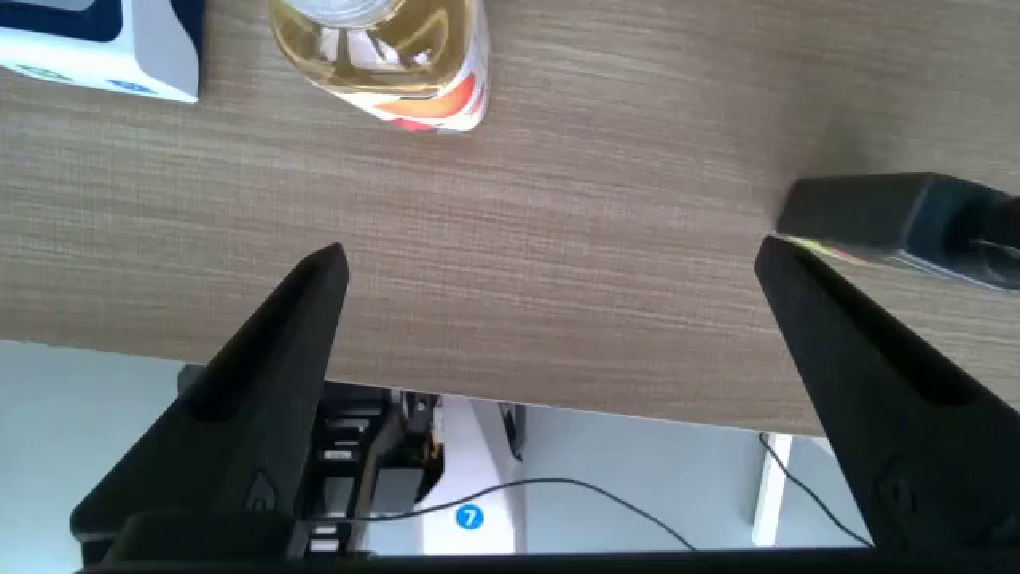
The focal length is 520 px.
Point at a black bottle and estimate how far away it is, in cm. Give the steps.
Pixel: (929, 222)
Endpoints: (897, 264), (914, 175)
Size in pixels = sqrt((914 - 897)^2 + (264 - 175)^2) = 91 px
Physical size ≈ 3.6 cm
Depth = focal length * physical size / size in pixels = 520 * 3.6 / 91 = 20.6 cm
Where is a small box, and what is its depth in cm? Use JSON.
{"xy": [107, 45], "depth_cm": 23.5}
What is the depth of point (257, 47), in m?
0.282
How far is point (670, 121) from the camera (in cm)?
28.4
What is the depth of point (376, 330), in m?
0.300
